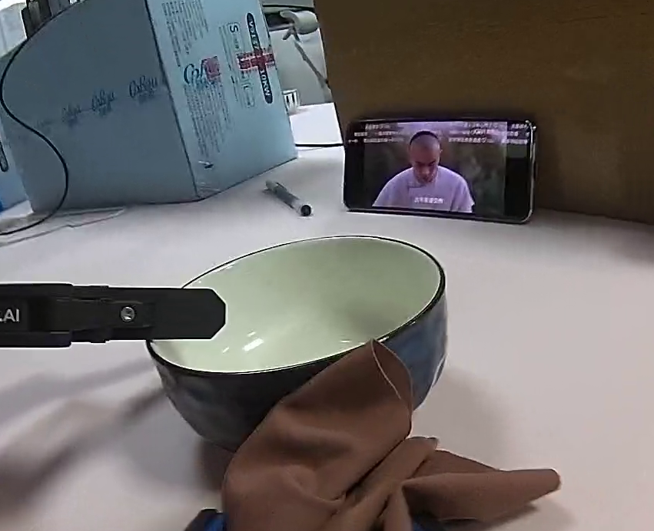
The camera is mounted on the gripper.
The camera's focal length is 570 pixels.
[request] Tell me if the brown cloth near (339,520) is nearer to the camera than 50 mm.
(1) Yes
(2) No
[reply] 2
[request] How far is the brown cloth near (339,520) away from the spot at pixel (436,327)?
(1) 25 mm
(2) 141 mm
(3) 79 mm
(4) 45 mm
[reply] 3
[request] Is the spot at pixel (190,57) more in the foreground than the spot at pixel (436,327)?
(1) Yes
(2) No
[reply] 2
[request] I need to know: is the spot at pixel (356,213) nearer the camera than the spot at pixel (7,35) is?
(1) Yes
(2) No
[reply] 1
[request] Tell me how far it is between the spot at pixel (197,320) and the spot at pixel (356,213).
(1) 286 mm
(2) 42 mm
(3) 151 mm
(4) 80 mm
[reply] 1
